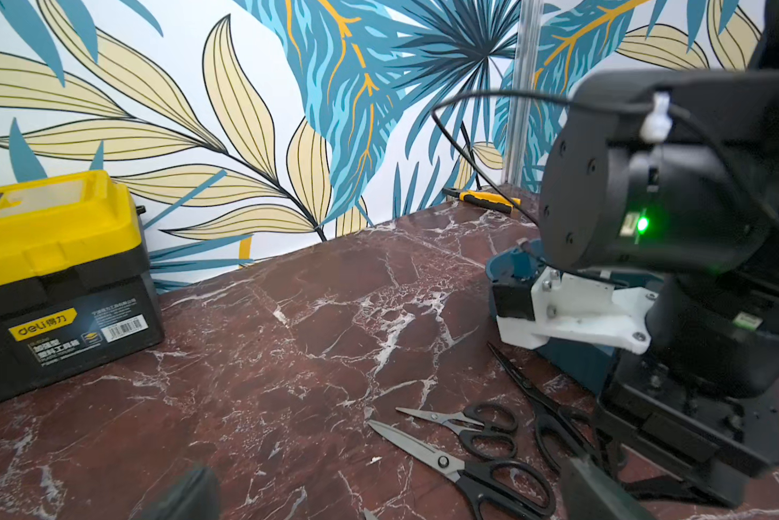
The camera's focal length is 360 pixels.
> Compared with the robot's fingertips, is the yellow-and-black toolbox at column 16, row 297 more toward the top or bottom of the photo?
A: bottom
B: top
B
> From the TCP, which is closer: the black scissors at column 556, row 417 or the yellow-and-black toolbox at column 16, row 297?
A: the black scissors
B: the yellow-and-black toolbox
A
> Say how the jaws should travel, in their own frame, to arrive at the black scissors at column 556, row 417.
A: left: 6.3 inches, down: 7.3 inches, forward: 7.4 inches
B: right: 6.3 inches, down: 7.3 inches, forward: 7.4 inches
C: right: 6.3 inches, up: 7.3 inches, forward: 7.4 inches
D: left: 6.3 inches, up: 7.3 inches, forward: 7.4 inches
B
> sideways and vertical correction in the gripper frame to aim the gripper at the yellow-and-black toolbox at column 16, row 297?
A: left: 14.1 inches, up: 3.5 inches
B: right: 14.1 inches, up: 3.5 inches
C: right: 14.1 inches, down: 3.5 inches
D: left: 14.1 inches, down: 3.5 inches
D
